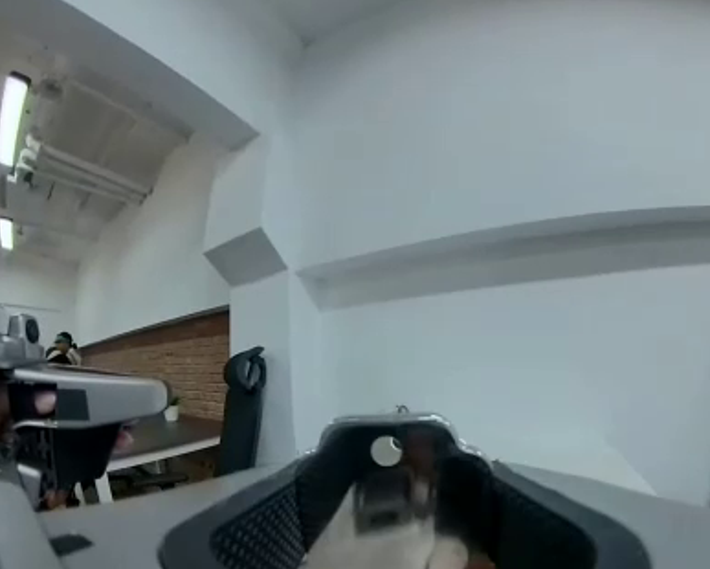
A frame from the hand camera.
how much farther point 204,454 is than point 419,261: 0.411 metres.
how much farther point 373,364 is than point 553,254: 0.250 metres.
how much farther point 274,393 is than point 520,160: 0.254 metres.
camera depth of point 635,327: 0.628 metres.
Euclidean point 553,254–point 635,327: 0.381 metres.
